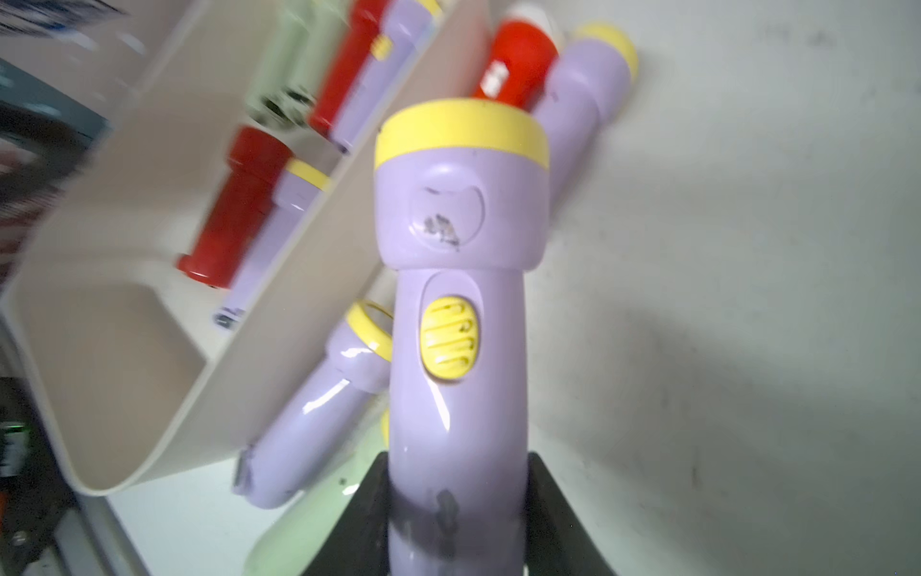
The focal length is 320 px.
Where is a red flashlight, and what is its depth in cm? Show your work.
Pixel: (257, 157)
Edges: (202, 282), (271, 135)
Apparent span = √((271 − 202)² + (282 − 135)²) = 162 px
Physical span ≈ 11.9 cm
Depth = focal length × physical span / apparent span = 320 × 11.9 / 162 = 23.5 cm
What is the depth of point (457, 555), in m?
0.070
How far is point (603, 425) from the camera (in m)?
0.162
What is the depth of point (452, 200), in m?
0.069
